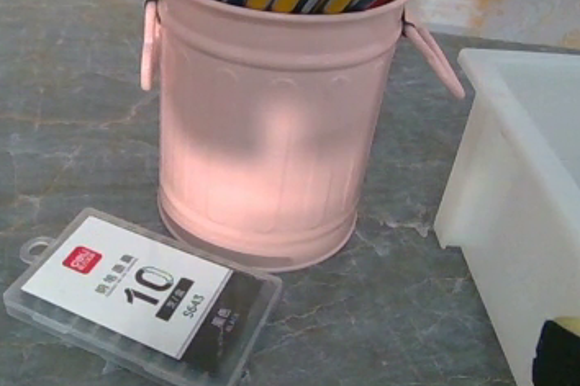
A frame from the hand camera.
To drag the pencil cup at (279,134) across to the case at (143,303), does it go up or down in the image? down
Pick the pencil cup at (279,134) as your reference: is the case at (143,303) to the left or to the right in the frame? left
